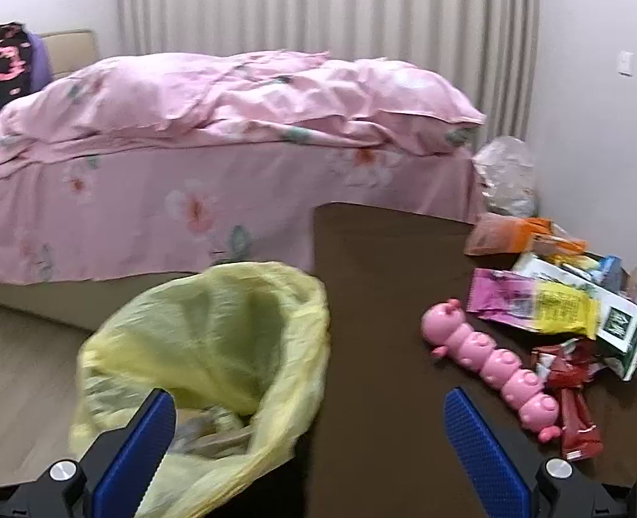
Distance from camera to the surface at 200,126: does it exceed 40 in? Reply YES or NO. NO.
What's the depth of the surface at 601,452 in this frame? Answer in inches. Roughly is fine. Number only. 8
Is the surface at 21,322 out past 30 in from the camera? Reply YES or NO. YES.
Which one is less deep in the scene, the surface at 110,451 or the surface at 596,106? surface at 110,451
What depth does the camera see the surface at 213,6 at? Answer in inches. Roughly is fine. Number only. 79
Does the surface at 498,226 sit beyond the 23 in mark from the camera? Reply YES or NO. NO.
